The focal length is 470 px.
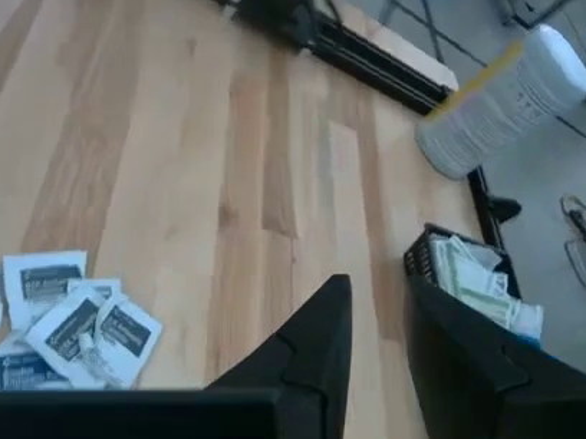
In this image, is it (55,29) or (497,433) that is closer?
(497,433)

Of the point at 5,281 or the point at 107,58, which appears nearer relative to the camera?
the point at 5,281

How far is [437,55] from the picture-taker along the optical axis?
308.4cm

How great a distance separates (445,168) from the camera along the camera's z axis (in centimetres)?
65.5

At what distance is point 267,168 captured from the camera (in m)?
0.475

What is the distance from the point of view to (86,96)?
0.396 metres

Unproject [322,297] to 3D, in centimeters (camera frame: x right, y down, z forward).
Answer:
(0.6, 1.5, 9.2)

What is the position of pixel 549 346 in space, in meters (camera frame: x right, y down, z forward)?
(1.281, 0.635, 2.216)

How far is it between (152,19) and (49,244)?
0.269 metres

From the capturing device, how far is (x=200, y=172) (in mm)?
426

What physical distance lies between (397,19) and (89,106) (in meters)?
3.018

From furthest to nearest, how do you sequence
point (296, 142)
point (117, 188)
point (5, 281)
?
1. point (296, 142)
2. point (117, 188)
3. point (5, 281)

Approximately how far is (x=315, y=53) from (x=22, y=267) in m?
0.445

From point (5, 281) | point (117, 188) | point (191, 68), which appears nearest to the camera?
point (5, 281)

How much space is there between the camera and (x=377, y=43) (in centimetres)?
72.8

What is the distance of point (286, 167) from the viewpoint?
49.1 cm

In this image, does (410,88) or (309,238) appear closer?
(309,238)

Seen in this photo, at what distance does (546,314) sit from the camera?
2.343 m

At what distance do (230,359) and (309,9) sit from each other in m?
0.443

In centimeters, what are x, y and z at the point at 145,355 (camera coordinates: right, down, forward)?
(-9.8, 9.1, 32.3)

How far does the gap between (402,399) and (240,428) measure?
17.33 inches

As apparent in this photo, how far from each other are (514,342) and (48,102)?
1.290ft

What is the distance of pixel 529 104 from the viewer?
550mm
